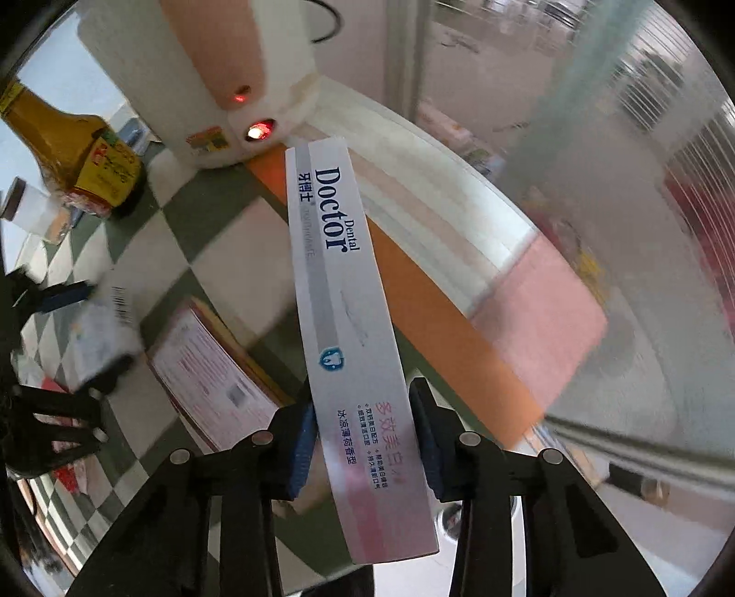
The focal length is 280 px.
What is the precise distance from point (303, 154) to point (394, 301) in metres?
0.106

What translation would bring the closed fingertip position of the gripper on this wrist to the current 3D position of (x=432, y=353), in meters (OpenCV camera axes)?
(0.042, -0.010, 0.049)

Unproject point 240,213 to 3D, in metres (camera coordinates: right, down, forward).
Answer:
(-0.102, -0.080, 0.205)

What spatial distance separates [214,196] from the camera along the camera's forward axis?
210 millimetres

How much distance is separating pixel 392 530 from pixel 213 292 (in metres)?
0.193

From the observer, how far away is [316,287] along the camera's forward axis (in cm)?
10.4

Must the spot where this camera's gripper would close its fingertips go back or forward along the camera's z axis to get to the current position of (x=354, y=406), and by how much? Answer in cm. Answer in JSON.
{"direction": "back", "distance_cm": 3.8}

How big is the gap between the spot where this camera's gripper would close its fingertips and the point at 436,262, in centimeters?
10.6

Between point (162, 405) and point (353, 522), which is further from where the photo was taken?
point (162, 405)

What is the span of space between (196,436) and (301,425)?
15.8 cm

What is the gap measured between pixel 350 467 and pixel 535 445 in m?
1.072

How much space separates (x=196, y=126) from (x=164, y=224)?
109 mm

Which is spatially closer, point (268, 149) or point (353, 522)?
point (353, 522)

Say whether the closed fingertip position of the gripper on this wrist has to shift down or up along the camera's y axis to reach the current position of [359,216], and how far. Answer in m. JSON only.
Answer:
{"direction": "up", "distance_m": 0.077}

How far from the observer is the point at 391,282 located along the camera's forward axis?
18.7 centimetres

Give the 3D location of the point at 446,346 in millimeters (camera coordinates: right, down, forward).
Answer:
(53, 22, 179)

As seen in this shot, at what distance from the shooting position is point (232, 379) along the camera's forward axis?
17.0 cm

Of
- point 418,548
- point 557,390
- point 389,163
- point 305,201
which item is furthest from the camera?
point 389,163

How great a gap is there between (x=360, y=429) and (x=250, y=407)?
110 millimetres

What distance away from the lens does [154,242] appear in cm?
20.6

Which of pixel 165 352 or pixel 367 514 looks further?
pixel 165 352

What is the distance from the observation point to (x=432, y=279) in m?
0.189

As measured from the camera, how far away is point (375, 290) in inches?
4.05

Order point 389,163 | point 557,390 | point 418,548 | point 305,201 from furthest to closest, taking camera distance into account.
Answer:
1. point 389,163
2. point 557,390
3. point 305,201
4. point 418,548

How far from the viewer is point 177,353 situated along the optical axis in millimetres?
173

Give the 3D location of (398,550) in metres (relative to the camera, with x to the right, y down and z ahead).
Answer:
(0.012, 0.088, 0.077)

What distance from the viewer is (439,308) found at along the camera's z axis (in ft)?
0.606
